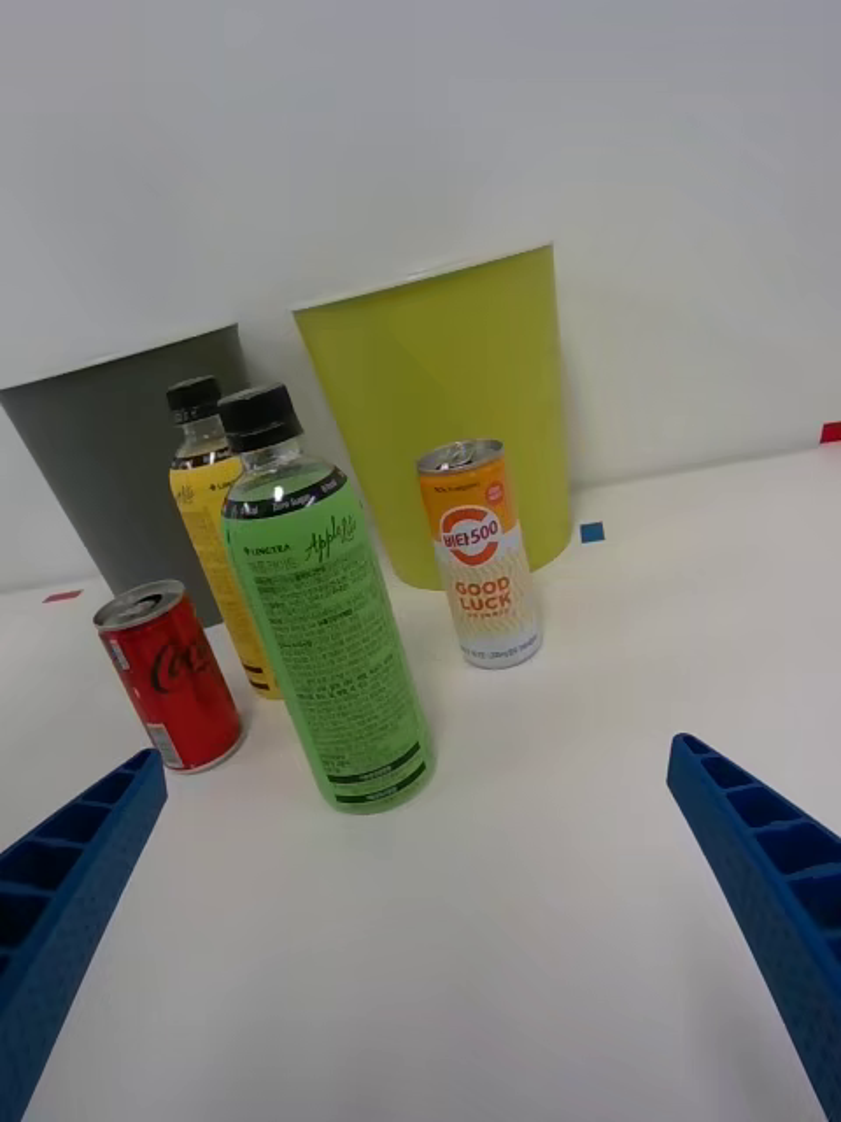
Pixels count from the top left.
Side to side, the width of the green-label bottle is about 5.9 centimetres.
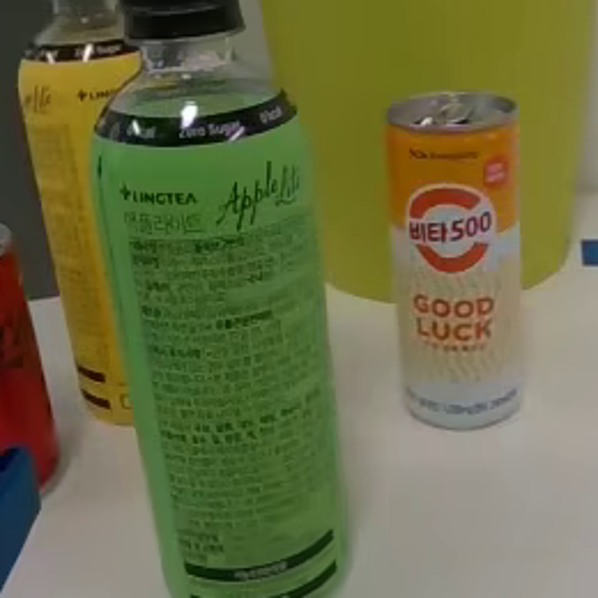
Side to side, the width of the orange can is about 5.2 centimetres.
